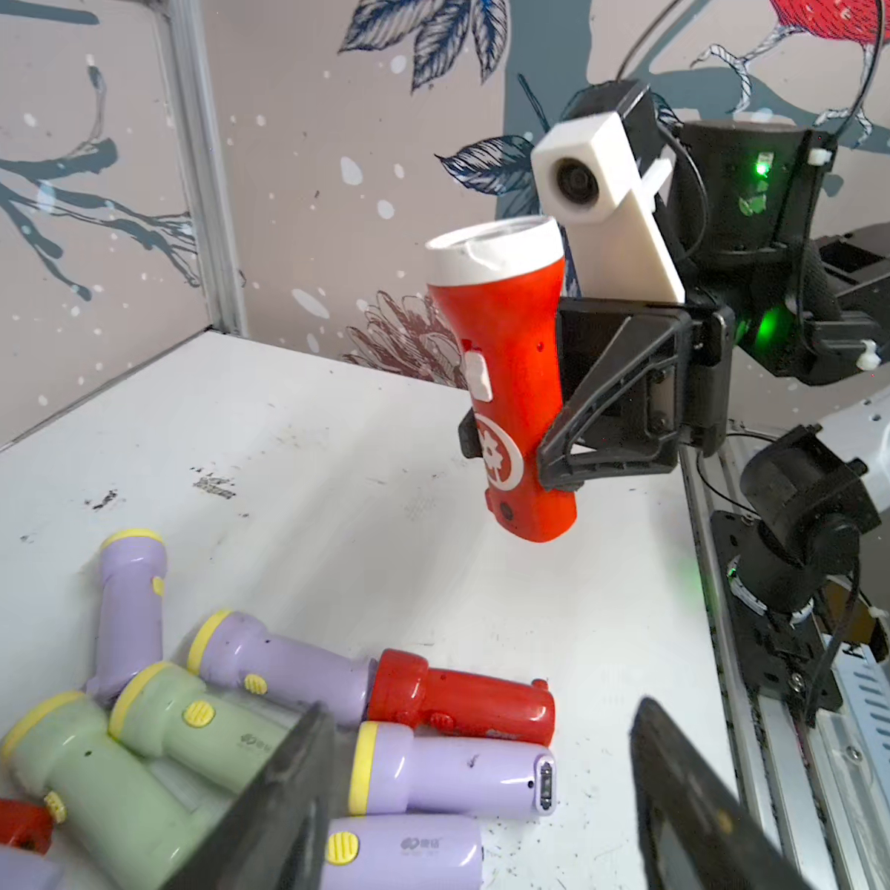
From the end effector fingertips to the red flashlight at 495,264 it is 4.5 inches.
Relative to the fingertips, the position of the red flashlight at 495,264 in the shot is higher.
